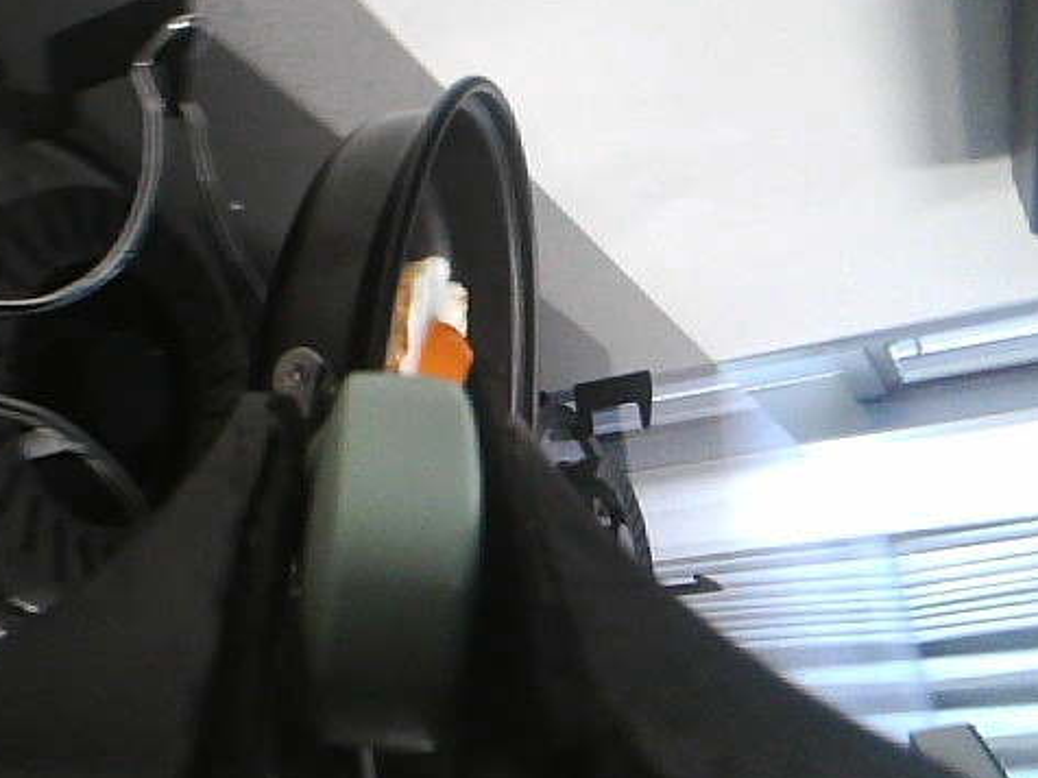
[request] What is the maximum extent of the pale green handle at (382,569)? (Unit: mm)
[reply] 35 mm
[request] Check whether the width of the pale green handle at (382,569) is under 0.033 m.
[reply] Yes
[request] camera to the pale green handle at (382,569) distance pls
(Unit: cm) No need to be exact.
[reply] 10 cm
